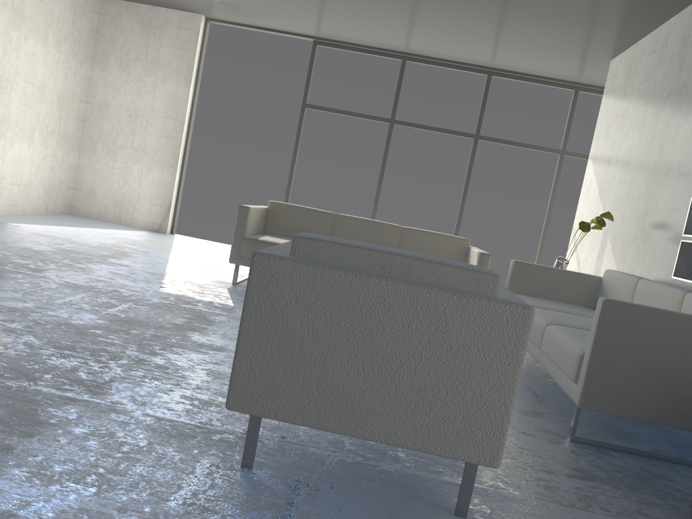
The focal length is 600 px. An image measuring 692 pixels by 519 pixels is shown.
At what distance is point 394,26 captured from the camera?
19.0 feet

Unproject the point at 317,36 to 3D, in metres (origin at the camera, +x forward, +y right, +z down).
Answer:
(6.67, -0.32, -2.49)

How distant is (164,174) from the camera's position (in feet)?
22.5

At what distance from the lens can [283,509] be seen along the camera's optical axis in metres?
1.47

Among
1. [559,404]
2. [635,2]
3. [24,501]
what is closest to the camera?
[24,501]

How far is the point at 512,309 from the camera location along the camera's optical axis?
153 cm

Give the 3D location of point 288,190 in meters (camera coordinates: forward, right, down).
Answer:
(6.93, -0.66, -0.80)

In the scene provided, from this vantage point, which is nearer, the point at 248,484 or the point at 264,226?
the point at 248,484

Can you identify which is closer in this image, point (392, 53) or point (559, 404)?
point (559, 404)

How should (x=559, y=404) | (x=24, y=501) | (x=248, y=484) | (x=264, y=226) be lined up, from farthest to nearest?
(x=264, y=226)
(x=559, y=404)
(x=248, y=484)
(x=24, y=501)

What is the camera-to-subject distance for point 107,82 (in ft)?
22.4

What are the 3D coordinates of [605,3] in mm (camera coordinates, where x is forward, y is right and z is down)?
(4291, 1861, -1832)

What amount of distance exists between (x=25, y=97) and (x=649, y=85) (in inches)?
219

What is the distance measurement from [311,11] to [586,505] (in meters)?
5.21

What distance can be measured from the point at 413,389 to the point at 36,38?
5.86 m

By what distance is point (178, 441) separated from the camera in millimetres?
1725

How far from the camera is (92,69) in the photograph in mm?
6840

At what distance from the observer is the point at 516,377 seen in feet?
5.06

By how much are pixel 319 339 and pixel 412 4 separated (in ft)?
14.0

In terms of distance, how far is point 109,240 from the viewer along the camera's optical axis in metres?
5.50

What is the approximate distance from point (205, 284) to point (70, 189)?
3621mm

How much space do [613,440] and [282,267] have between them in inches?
69.2
